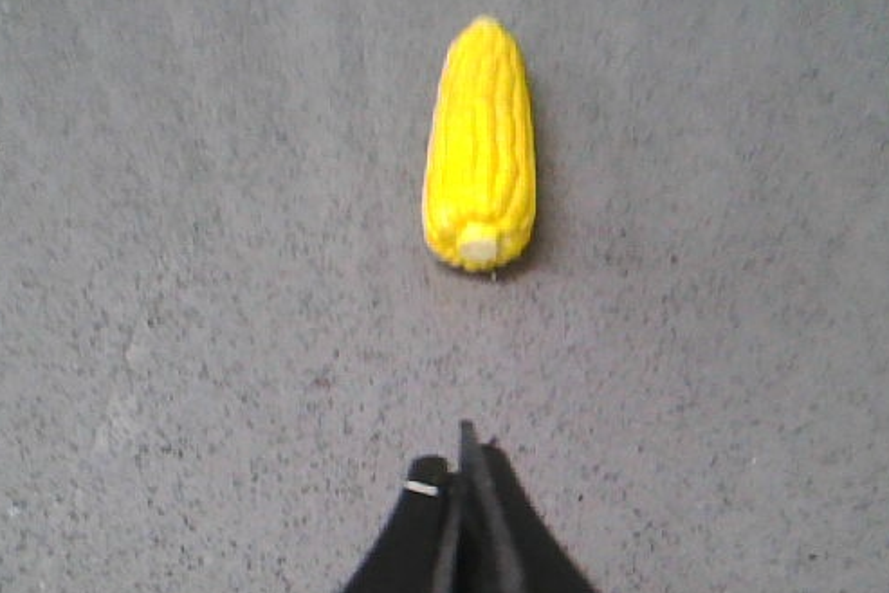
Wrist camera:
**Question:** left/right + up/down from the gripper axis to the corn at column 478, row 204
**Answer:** It's 0.8 centimeters to the right and 3.1 centimeters down.

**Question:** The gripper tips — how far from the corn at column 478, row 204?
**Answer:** Distance is 26.3 centimeters.

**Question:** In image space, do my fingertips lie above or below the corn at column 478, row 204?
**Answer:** In the frame, the fingertips are below the corn at column 478, row 204.

